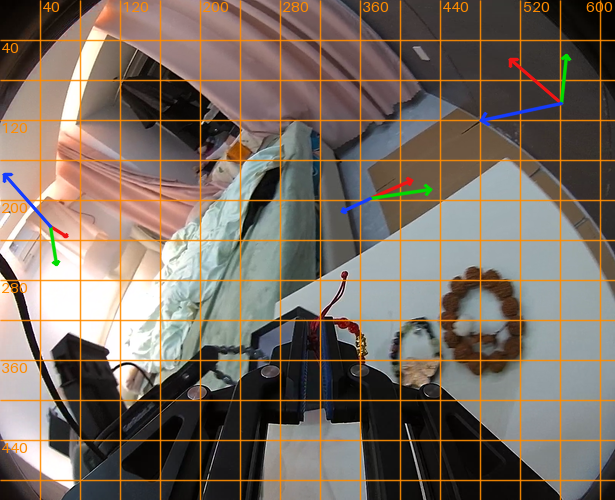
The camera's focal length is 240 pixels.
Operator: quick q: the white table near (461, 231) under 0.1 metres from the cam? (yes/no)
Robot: no
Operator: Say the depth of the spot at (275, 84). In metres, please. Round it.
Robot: 1.14
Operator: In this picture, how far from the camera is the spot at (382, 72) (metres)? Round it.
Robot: 1.04
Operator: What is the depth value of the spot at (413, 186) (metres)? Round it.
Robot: 0.93
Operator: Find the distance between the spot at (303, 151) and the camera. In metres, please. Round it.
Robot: 1.03
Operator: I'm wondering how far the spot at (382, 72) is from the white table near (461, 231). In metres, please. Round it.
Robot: 1.43
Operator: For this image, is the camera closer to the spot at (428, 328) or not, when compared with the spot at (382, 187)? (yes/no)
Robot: yes
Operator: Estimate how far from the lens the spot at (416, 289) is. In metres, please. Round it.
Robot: 0.24
